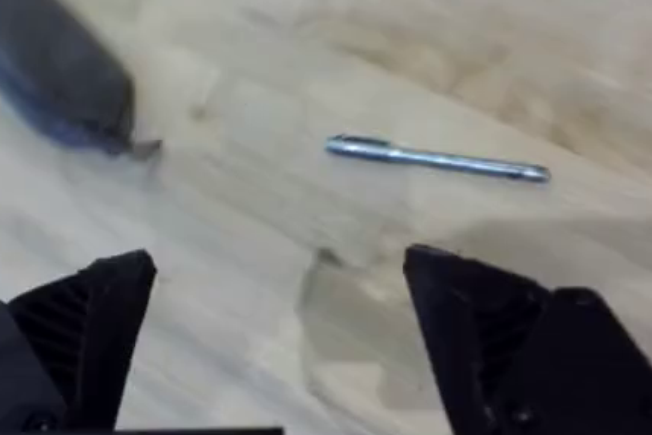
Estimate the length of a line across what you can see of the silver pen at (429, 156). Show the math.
Real size ≈ 14.2 cm
Endpoints: (327, 142), (549, 174)
Size in pixels = sqrt((549 - 327)^2 + (174 - 142)^2) = 224 px
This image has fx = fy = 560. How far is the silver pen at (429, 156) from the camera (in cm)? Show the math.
Distance = focal length * real size / size in pixels = 560 * 14.2 / 224 = 35.5 cm
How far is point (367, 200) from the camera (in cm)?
38.4
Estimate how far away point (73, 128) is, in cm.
39.4
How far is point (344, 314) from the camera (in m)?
0.39
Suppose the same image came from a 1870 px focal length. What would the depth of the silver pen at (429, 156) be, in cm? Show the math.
Distance = focal length * real size / size in pixels = 1870 * 14.2 / 224 = 118.5 cm
